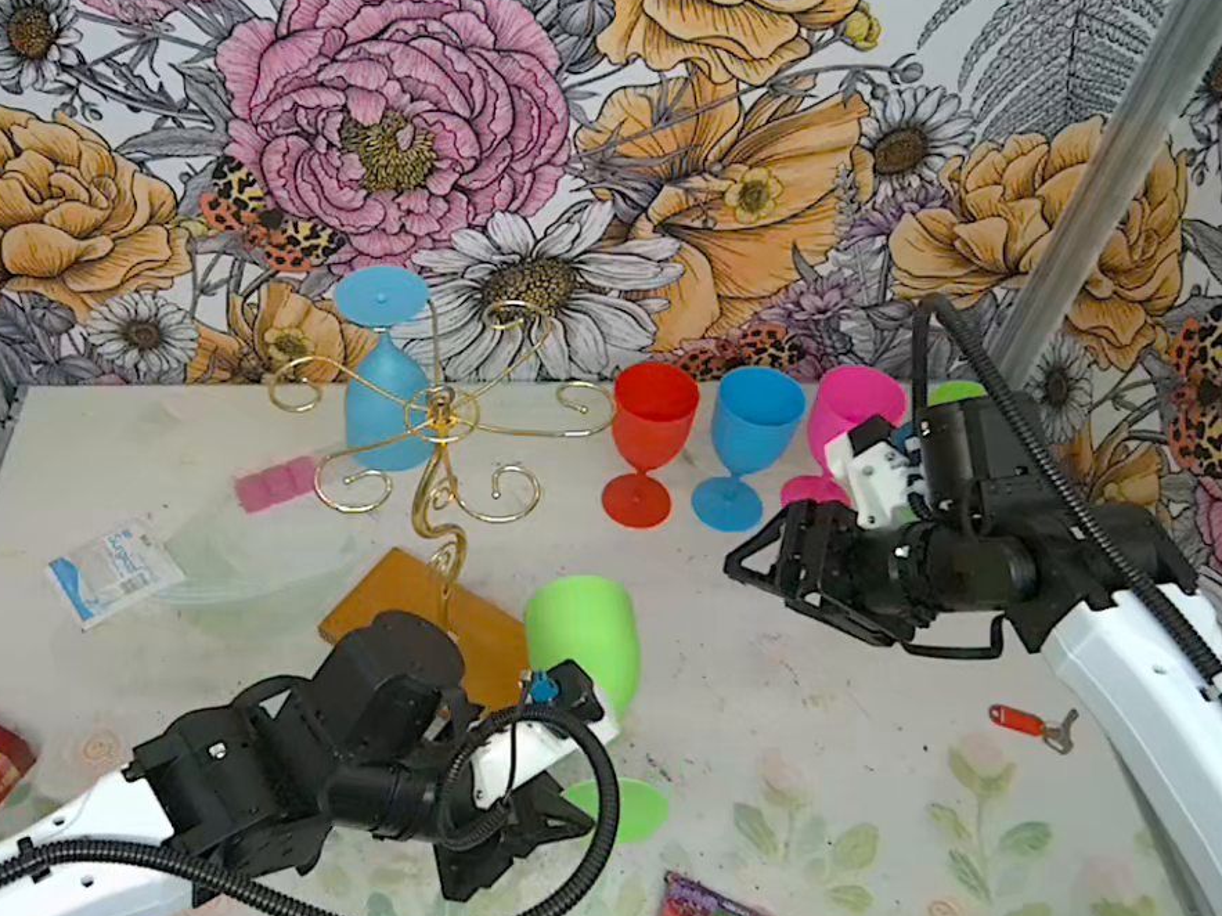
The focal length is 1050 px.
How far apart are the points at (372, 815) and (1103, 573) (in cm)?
39.4
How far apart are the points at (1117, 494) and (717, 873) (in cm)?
58.6
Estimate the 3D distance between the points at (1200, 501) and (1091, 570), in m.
0.570
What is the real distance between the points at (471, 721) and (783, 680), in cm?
47.3
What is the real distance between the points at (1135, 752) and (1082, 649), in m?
0.051
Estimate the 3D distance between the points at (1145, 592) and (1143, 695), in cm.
5.2
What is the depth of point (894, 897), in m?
0.869
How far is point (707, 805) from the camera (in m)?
0.926
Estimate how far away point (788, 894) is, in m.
0.873
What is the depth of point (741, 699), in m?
0.991
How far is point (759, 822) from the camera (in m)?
0.910
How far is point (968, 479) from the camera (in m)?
0.614
